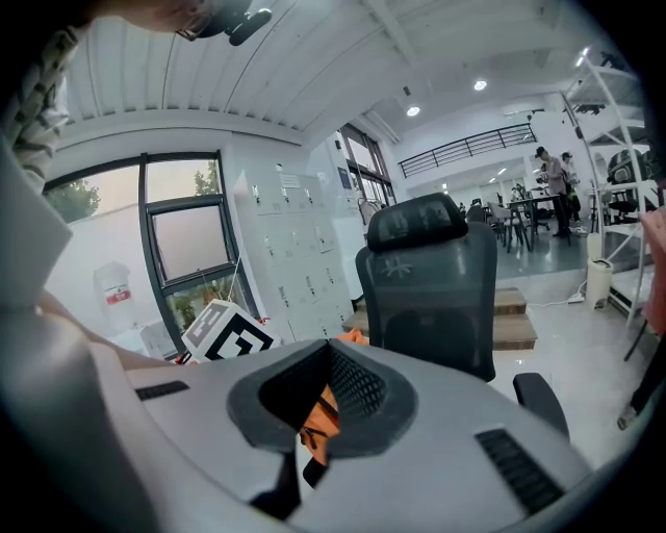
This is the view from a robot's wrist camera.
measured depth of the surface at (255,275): 1.45 m
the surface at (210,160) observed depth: 1.49 m
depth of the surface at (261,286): 1.41 m
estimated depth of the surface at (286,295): 1.30 m
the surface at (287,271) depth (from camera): 1.34 m
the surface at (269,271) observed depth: 1.22 m
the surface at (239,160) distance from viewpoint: 1.49 m
